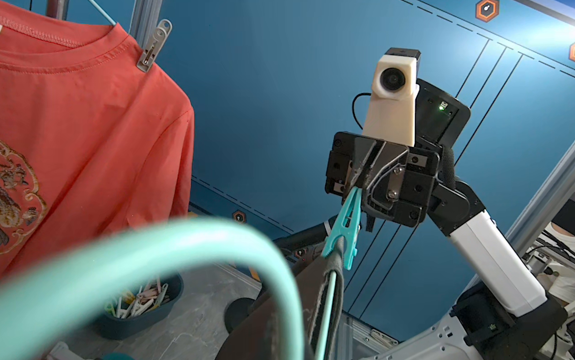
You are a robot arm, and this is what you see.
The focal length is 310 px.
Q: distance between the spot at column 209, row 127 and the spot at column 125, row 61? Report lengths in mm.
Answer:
My estimate is 500 mm.
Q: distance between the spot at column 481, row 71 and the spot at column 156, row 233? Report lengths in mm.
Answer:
My estimate is 758 mm.
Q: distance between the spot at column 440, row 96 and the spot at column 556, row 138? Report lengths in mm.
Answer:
My estimate is 491 mm.
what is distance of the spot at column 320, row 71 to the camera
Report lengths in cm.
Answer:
Somewhere near 70.1 cm.
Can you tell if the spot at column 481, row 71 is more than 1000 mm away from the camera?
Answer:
No.
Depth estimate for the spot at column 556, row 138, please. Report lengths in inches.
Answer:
Approximately 25.2 in.
